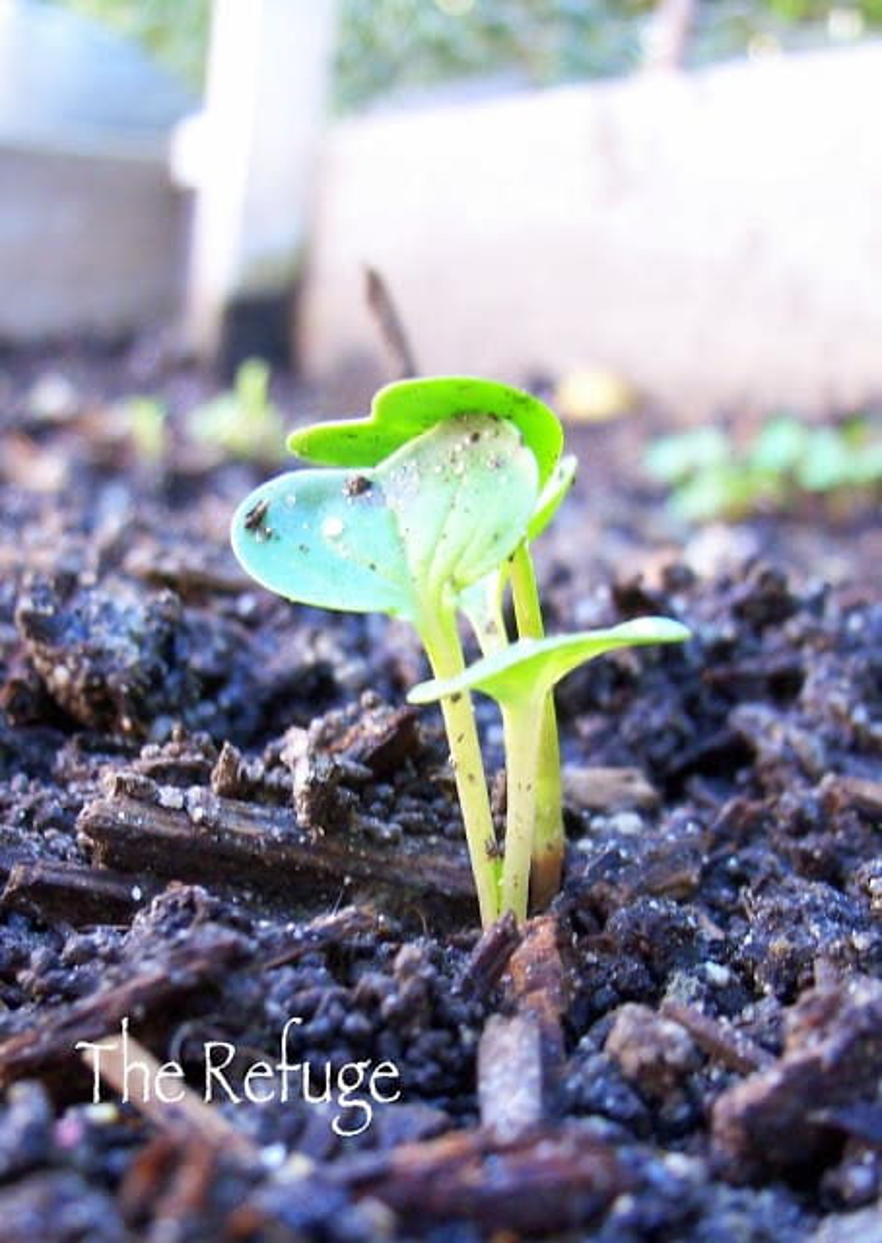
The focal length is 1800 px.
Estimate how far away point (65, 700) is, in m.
0.149
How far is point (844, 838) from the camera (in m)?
0.141
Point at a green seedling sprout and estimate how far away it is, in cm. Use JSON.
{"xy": [438, 568], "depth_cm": 11.6}
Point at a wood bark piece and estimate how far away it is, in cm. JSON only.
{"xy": [257, 845], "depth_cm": 12.5}
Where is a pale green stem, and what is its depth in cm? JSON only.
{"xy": [544, 744], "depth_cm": 12.5}
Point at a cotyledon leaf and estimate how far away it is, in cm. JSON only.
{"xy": [395, 521], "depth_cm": 11.7}
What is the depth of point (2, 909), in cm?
12.4
